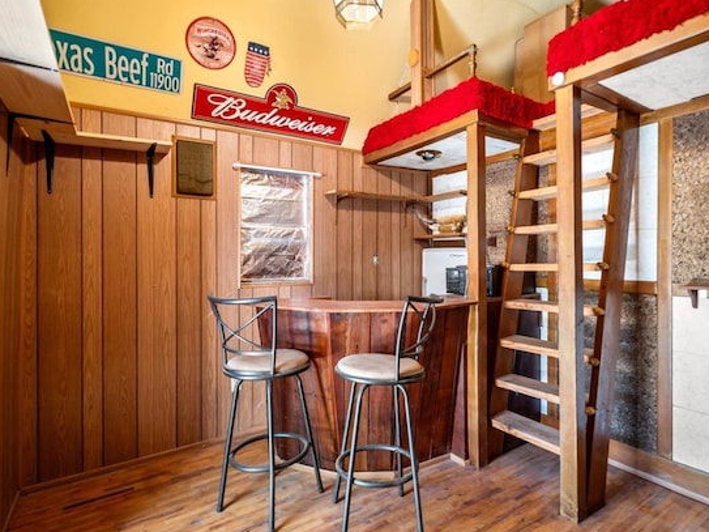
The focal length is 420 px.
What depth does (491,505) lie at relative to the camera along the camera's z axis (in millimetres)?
2058

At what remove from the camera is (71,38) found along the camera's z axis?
7.34 feet

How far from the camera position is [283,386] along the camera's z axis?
8.20ft

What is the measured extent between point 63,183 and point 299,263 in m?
1.53

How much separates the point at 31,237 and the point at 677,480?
367 cm

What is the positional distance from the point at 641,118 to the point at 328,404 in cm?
239

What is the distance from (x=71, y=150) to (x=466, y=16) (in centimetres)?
283

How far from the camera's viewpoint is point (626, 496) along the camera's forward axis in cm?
209

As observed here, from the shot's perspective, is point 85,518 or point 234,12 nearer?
point 85,518

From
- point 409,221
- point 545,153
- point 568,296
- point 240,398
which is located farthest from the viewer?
point 409,221

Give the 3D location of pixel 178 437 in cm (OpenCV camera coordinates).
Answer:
(-112, 110, 275)

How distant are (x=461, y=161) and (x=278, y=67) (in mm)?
1586

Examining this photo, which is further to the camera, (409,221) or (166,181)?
(409,221)

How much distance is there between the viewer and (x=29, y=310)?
7.64 ft

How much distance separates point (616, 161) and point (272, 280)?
7.61 feet

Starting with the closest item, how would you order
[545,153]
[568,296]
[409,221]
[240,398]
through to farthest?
[568,296] < [545,153] < [240,398] < [409,221]

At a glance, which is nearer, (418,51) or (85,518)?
(85,518)

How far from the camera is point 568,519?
1909mm

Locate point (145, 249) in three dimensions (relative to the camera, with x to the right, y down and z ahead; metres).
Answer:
(-1.27, -0.10, 2.63)

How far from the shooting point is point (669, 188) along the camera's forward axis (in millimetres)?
2149

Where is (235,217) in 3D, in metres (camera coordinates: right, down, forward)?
(-0.81, -0.33, 2.93)

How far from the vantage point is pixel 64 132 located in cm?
215

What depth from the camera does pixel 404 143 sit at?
9.73ft
